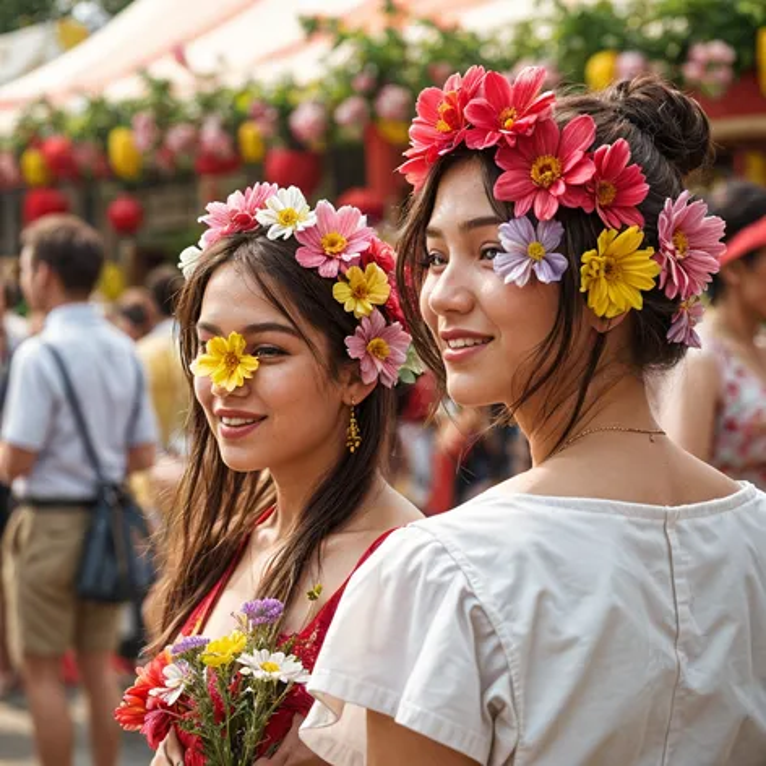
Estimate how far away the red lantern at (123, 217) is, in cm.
1189.1
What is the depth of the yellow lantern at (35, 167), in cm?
1128.9
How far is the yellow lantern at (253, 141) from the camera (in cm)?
861.7
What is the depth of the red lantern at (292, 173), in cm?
857.8
